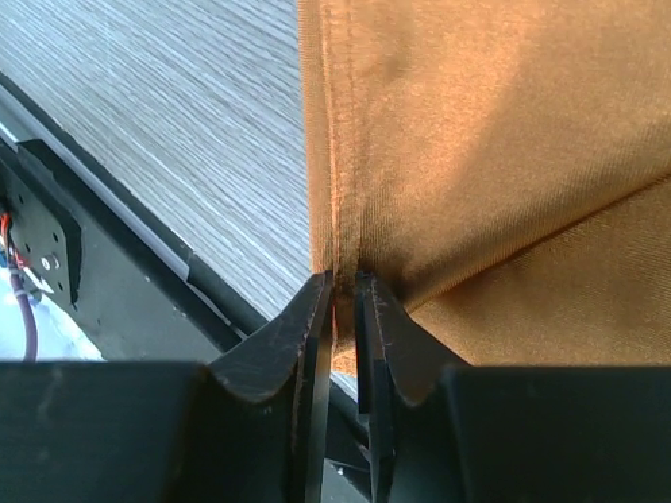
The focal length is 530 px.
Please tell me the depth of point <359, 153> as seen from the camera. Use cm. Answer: 13.3 centimeters
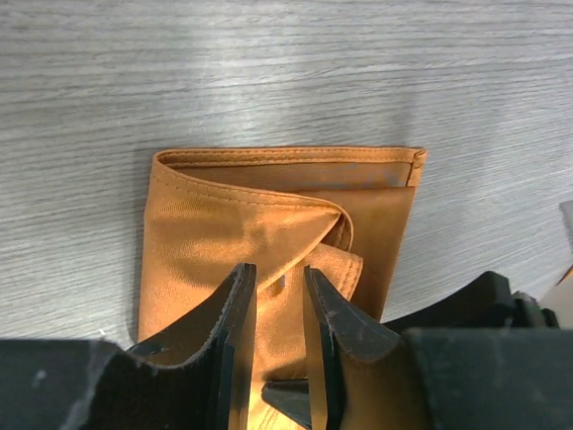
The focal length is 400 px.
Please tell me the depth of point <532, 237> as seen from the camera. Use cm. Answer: 33.3 centimeters
